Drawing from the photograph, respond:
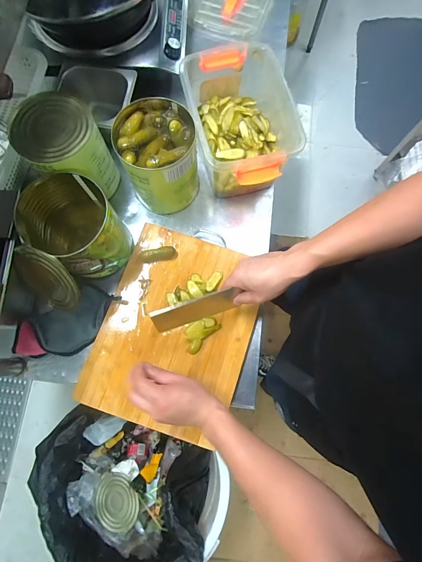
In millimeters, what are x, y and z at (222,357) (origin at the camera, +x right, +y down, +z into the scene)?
(23, 158, 603)

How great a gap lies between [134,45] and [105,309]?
0.61 m

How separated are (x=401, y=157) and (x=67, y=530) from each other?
1.78m

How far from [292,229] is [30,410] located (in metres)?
1.53

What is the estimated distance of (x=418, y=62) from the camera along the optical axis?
169.3 cm

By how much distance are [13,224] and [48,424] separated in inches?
42.35

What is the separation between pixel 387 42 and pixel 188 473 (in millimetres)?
2367

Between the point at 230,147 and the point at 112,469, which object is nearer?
the point at 230,147

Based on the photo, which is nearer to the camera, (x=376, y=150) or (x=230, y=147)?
(x=230, y=147)

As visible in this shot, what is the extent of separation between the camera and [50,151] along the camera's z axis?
0.52 meters

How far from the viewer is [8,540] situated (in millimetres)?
1121

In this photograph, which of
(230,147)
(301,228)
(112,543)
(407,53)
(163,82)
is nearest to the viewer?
(230,147)

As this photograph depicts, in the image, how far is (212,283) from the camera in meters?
0.62

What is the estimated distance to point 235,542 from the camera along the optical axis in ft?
3.75

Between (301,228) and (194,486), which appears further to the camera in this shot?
(301,228)

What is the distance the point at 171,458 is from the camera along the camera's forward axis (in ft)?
2.83

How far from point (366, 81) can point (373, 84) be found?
1.80 inches

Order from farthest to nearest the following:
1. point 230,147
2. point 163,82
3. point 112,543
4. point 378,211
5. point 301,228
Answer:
point 301,228, point 112,543, point 163,82, point 230,147, point 378,211

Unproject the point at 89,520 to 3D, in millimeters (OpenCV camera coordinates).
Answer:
(-335, 661, 812)

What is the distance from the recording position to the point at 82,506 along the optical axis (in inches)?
30.62

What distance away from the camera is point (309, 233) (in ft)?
5.00

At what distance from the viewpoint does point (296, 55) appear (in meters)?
1.69

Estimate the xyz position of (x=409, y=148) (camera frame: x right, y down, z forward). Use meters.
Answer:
(0.854, -0.570, 1.266)
